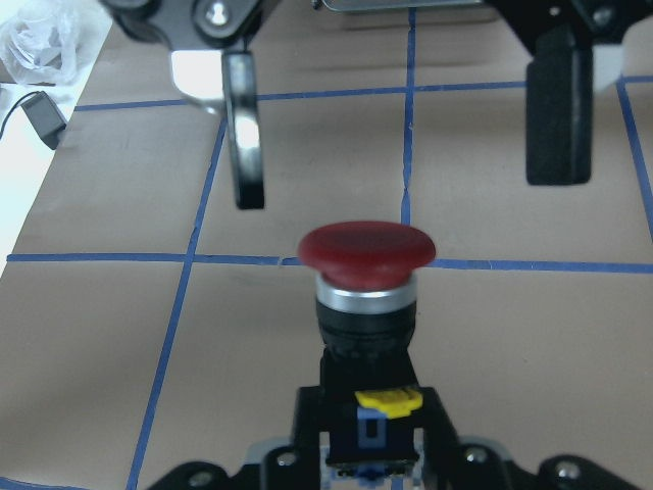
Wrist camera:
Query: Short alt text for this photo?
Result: Red mushroom-shaped button above a blue-lined surface
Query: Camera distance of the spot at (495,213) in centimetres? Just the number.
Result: 49.5
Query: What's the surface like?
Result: Brownish, with a grid of blue tape lines
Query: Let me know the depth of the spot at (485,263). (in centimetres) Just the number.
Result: 47.2
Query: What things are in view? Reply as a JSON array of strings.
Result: ["red mushroom-shaped button", "gripper fingers", "blue tape lines", "clear plastic bag", "small dark box-shaped object", "yellow piece"]
